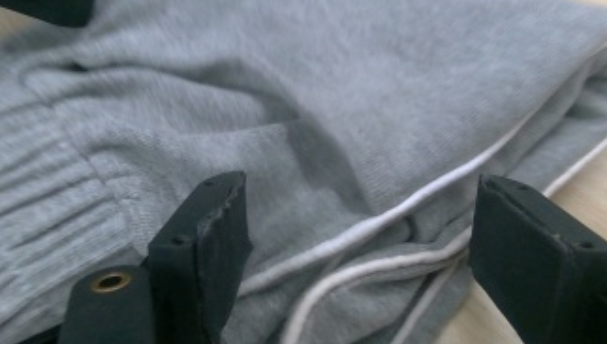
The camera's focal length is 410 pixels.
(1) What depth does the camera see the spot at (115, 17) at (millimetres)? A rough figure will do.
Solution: 190 mm, roughly.
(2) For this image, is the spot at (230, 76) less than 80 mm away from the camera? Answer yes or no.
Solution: No
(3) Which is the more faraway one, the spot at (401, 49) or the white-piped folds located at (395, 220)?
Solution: I'd go with the spot at (401, 49).
